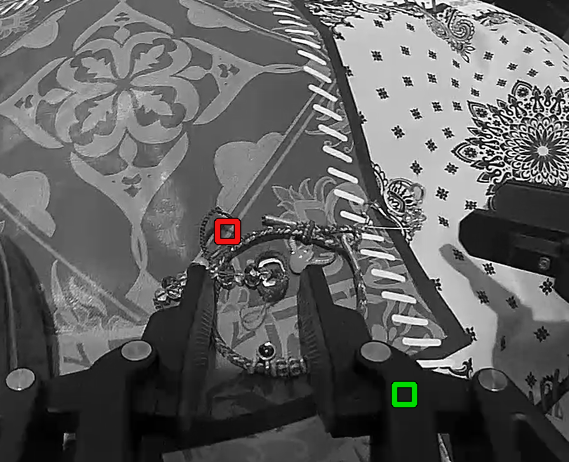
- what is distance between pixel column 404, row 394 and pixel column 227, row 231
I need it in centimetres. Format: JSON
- {"value_cm": 9.5}
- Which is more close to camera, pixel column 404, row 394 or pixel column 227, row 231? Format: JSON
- {"value": "pixel column 404, row 394"}
